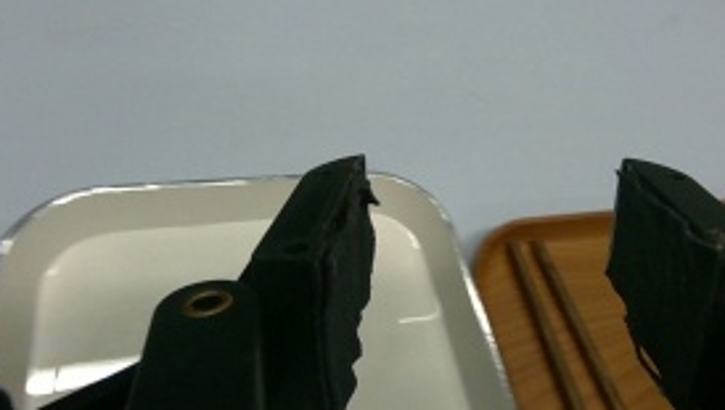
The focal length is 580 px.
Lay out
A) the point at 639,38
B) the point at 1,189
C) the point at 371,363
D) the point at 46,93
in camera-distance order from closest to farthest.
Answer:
1. the point at 371,363
2. the point at 1,189
3. the point at 46,93
4. the point at 639,38

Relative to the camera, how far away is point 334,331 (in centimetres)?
8.0

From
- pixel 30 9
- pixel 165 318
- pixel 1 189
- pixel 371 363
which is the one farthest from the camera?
pixel 30 9

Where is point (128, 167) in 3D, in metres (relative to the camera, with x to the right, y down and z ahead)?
(-0.090, -0.015, 0.238)

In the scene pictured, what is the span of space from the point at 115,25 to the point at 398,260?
175mm

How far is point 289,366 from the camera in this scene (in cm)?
7.8

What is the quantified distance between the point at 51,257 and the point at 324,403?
16.3 cm

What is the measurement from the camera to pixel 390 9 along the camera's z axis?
32.7 cm

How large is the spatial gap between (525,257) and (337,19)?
0.545 feet

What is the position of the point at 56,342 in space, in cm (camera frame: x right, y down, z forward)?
(-9.5, 4.3, 19.6)

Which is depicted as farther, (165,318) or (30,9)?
(30,9)

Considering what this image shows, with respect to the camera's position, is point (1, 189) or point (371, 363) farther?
point (1, 189)

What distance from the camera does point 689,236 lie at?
75 millimetres

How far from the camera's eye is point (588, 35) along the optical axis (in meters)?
0.348

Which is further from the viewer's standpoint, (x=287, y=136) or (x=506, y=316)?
(x=287, y=136)

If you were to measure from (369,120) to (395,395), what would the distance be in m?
0.130

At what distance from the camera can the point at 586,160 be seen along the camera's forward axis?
282 millimetres

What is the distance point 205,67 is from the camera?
277mm

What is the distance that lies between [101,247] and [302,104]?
0.105 metres

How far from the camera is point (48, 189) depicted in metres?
0.228

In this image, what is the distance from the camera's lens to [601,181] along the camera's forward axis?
276 mm

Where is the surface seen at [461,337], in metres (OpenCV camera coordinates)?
(0.036, 0.048, 0.208)

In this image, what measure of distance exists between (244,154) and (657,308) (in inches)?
7.68
